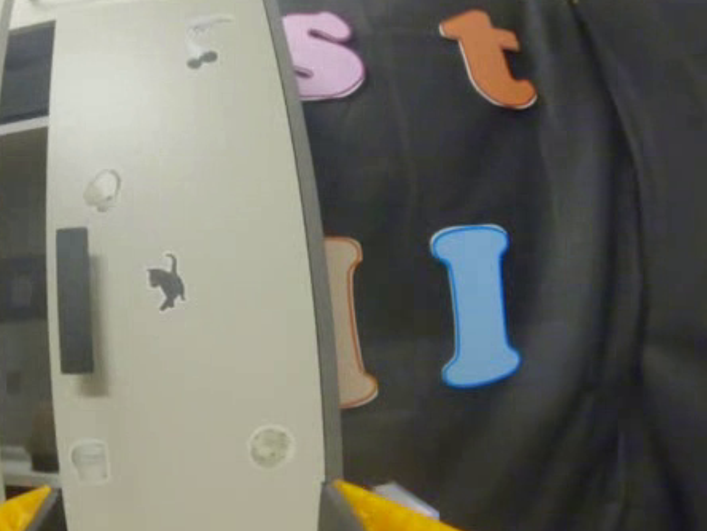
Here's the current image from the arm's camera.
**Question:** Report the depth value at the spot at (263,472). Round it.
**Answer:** 0.46 m

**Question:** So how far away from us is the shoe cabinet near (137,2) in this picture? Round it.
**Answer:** 0.53 m

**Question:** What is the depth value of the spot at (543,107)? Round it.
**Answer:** 1.02 m

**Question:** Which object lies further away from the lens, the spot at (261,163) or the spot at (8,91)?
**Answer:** the spot at (8,91)

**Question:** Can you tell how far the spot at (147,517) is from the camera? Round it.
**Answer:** 0.42 m

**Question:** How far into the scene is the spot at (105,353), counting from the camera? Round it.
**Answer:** 0.45 m

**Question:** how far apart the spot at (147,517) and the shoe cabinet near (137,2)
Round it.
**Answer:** 0.68 m

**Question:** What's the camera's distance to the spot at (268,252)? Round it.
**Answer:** 0.50 m

